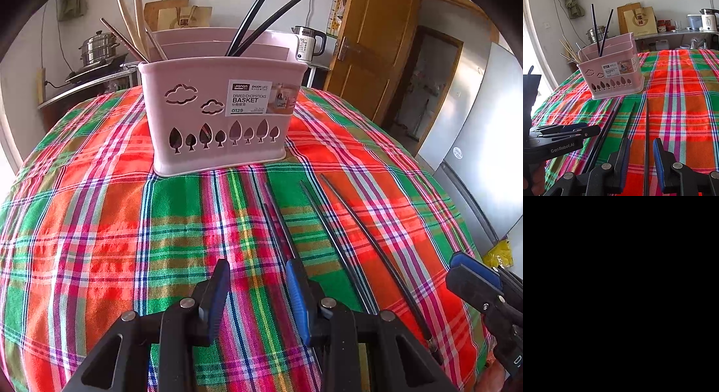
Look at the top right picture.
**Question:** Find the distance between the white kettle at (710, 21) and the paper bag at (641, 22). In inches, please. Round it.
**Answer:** About 28 in apart.

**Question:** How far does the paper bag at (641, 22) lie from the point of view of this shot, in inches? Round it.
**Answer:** Approximately 46 in.

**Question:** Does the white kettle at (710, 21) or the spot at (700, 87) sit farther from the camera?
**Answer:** The white kettle at (710, 21) is the farther one.

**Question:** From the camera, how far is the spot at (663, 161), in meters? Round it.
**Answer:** Approximately 0.08 m.

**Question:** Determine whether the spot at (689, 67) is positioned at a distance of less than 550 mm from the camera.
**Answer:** Yep

